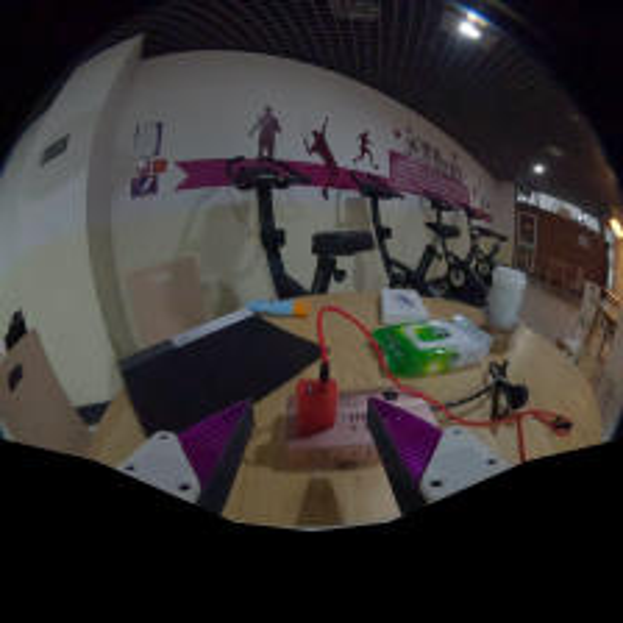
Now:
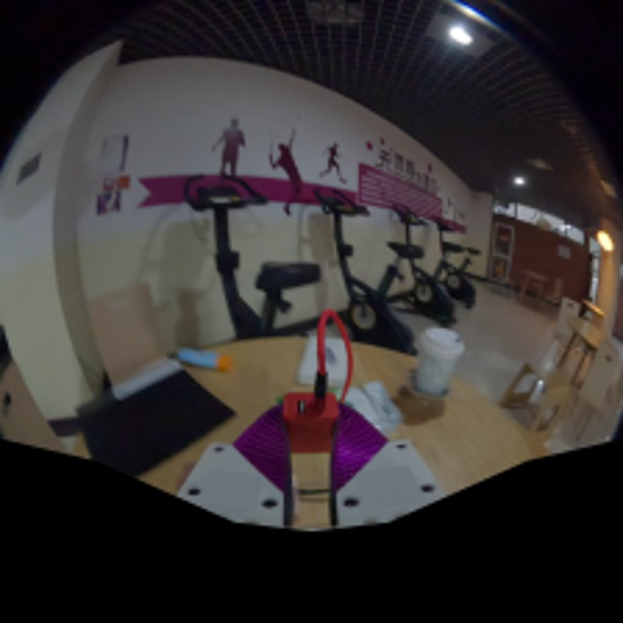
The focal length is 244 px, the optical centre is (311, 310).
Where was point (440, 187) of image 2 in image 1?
[466, 176]
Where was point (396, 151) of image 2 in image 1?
[423, 140]
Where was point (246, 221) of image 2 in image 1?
[286, 203]
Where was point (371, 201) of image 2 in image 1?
[402, 187]
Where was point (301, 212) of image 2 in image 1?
[338, 196]
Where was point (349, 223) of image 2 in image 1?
[384, 207]
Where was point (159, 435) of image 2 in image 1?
[239, 374]
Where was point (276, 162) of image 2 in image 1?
[312, 148]
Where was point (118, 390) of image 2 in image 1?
[177, 339]
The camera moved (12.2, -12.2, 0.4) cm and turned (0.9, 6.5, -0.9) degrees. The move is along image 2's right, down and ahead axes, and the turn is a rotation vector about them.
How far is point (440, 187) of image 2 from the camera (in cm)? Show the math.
Same point in image 1: (466, 176)
Lens distortion: too large to triangulate
Depth ≈ 380.7 cm
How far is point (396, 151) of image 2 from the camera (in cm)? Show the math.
Same point in image 1: (423, 140)
Lens distortion: too large to triangulate
Depth ≈ 268.9 cm
